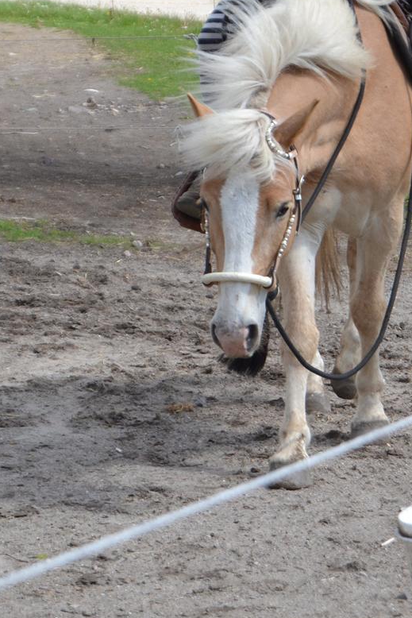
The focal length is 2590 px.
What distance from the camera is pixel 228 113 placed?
7791 millimetres

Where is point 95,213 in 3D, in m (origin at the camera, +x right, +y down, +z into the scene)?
(-0.82, -0.71, 19.15)

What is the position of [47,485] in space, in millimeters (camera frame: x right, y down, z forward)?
(-551, 613, 9044)

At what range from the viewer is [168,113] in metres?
26.6

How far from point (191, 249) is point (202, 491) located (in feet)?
28.1

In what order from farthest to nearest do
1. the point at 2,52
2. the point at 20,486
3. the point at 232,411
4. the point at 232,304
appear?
the point at 2,52, the point at 232,411, the point at 20,486, the point at 232,304

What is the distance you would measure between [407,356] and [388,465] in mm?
3049

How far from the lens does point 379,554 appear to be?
7.55 metres

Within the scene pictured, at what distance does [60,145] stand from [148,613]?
1737cm

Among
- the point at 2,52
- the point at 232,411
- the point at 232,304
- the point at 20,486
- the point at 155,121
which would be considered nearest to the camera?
the point at 232,304

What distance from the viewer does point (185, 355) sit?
1259 cm

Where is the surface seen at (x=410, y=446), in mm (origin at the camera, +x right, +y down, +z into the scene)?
(766, 514, 9742)

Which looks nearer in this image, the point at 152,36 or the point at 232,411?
the point at 232,411

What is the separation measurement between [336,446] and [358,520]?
1674 mm

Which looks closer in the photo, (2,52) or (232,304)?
(232,304)

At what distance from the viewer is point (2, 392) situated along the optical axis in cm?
1122

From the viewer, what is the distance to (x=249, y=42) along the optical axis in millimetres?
8393

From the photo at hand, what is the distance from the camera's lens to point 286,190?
7.83 meters

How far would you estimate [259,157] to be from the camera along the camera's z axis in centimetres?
771

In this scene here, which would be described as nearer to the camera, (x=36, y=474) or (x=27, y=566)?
(x=27, y=566)

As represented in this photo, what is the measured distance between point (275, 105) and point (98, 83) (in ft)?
68.4

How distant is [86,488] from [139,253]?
26.0ft

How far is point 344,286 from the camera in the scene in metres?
15.0
